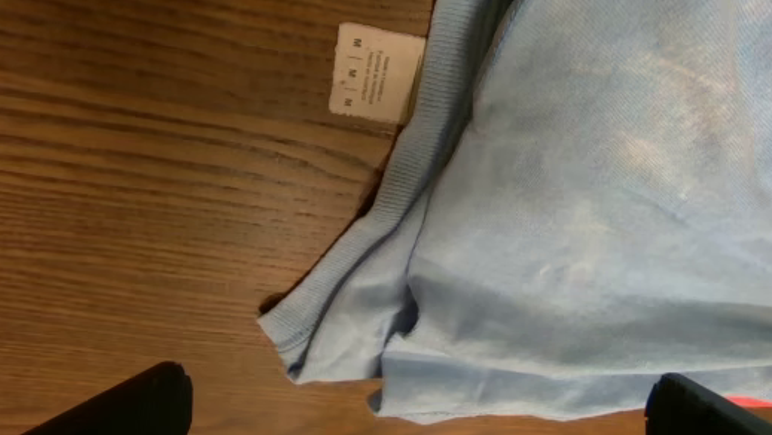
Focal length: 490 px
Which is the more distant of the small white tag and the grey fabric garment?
grey fabric garment
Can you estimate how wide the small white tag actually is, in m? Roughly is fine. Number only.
0.02
